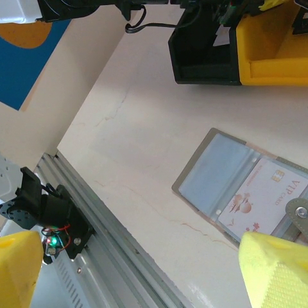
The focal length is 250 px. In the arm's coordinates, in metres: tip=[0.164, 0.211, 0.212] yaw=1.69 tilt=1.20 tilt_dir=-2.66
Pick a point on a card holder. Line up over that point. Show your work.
Card holder: at (215, 169)
Going straight down, the gripper lands at: (298, 289)
Gap right in the picture ≈ -0.051 m
Gap up in the picture ≈ 0.137 m
Picture right, in the arm's axes = (cos(yaw), sin(yaw)) = (cos(1.69), sin(1.69)) = (-0.119, 0.993)
Picture up, in the arm's axes = (-sin(yaw), cos(yaw)) = (-0.993, -0.119)
Move = gap right × picture right + gap up × picture up = -0.051 × (-0.119, 0.993) + 0.137 × (-0.993, -0.119) = (-0.130, -0.067) m
Goal = tip + move = (0.164, 0.211) + (-0.130, -0.067) = (0.034, 0.144) m
Length of the move = √((-0.130)² + (-0.067)²) = 0.146 m
Lined up to begin with (within 0.02 m)? 0.146 ≥ 0.02, so no
